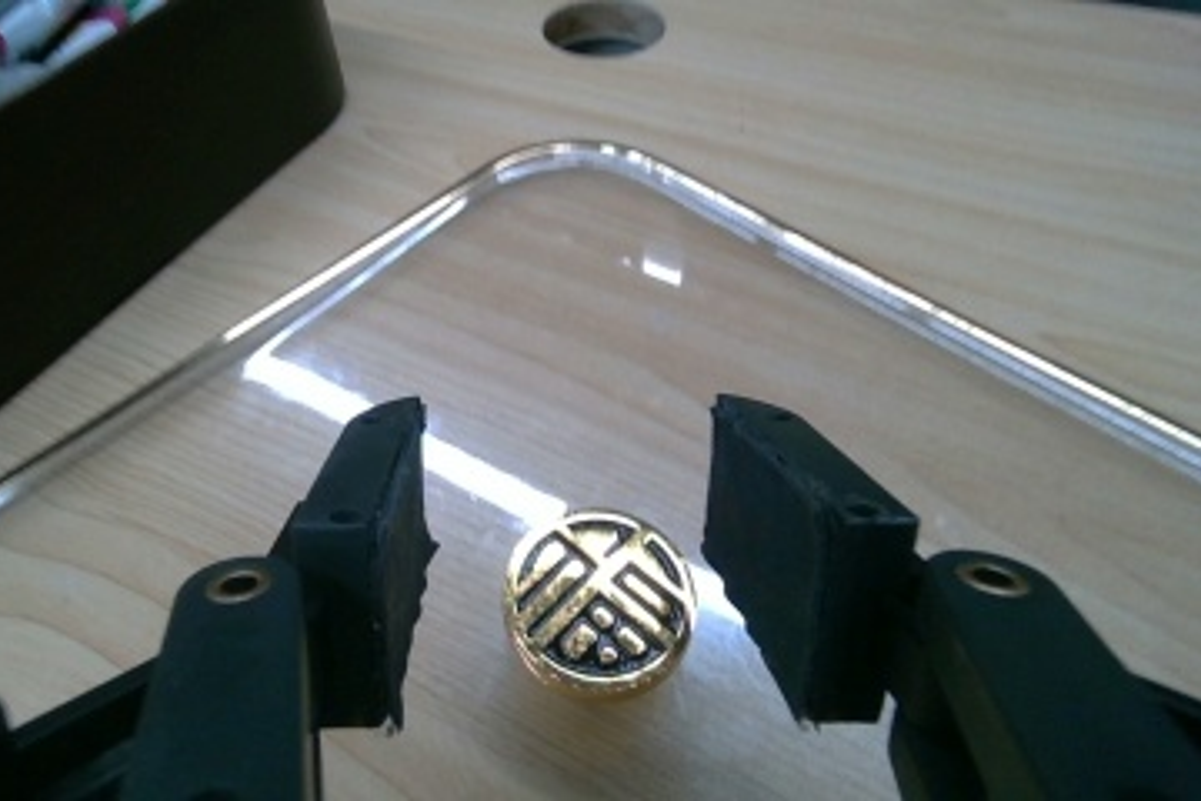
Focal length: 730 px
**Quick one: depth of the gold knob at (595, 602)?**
Around 5.3 inches.

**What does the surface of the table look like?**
It is a light tan colour with a streaky wood-grain pattern.

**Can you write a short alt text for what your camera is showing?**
A black two-jawed gripper is poised over a round metallic object on a clear panel that lies on a wooden surface.

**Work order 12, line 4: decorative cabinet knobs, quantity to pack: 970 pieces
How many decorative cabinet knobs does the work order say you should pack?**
970 pieces

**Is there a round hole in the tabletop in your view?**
Yes, there is.

